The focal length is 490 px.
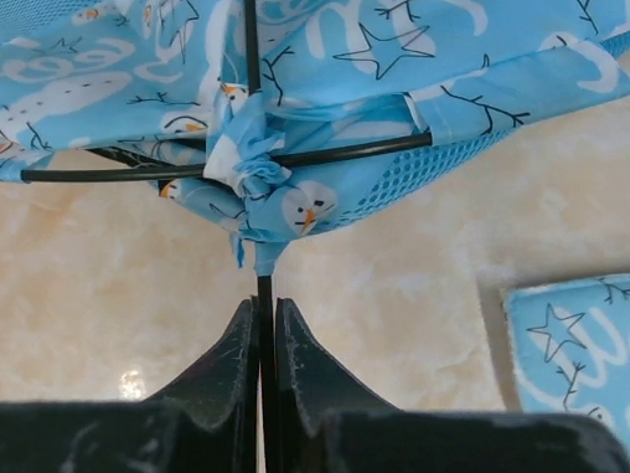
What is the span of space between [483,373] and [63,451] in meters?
0.282

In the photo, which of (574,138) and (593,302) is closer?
(593,302)

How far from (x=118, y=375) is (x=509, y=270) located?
25.2 cm

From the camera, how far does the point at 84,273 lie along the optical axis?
1.051 feet

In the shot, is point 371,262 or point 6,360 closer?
point 371,262

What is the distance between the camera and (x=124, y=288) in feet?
1.035

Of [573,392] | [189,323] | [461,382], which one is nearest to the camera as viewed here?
[573,392]

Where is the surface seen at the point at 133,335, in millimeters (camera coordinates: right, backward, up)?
(-119, -311, -65)

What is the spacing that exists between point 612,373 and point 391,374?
0.112 m

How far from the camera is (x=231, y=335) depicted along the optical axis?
0.358 ft

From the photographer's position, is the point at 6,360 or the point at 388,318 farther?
the point at 6,360

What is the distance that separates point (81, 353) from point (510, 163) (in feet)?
0.977

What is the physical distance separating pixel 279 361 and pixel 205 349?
224mm

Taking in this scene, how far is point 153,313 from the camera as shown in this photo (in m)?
0.311

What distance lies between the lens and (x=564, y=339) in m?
0.255

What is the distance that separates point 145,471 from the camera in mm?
31

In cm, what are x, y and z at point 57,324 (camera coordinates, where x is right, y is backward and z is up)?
(-17.6, -31.9, -6.0)

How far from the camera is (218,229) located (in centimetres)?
31.2

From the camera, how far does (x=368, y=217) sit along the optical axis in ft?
0.987

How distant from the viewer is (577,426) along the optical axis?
36 millimetres

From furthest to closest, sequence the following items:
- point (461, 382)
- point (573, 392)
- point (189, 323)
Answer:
point (189, 323), point (461, 382), point (573, 392)

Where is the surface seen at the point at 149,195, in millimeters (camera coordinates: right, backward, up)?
(-111, -321, 27)

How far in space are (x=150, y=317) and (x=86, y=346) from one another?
51mm
